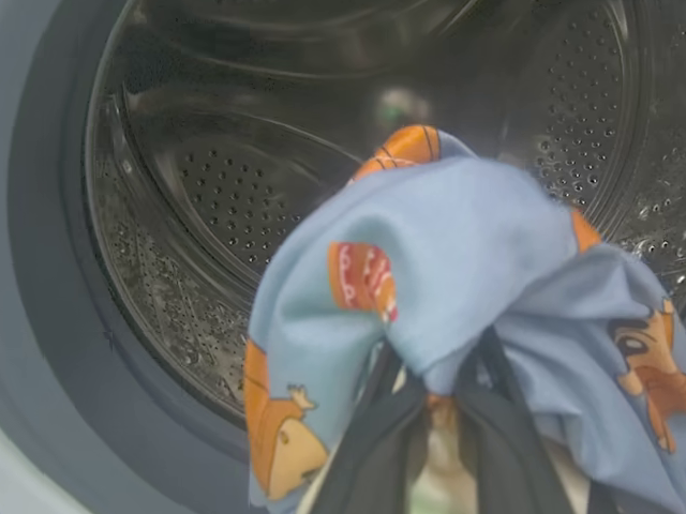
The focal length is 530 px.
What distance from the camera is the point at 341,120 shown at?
0.515 metres

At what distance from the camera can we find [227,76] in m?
0.509

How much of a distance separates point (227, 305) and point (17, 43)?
0.424 m

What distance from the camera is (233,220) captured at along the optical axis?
57.3 cm

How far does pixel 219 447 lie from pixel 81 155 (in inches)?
5.83

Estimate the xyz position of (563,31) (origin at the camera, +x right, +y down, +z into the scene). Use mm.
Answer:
(210, -220, 480)

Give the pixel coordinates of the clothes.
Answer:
[465,281]

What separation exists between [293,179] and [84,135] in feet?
1.055

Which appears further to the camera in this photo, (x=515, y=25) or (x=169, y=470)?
(x=515, y=25)

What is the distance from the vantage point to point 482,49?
484 millimetres

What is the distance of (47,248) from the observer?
0.205 metres

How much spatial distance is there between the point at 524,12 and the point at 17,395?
18.72 inches

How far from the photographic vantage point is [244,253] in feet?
1.920

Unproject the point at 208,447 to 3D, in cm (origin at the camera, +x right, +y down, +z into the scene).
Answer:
(-6.4, 9.2, 27.0)

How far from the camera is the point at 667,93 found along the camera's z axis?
17.97 inches

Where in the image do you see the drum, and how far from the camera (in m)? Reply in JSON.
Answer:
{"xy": [371, 121], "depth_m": 0.513}

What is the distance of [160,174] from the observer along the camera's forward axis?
55.0cm

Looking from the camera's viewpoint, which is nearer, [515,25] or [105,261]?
[105,261]
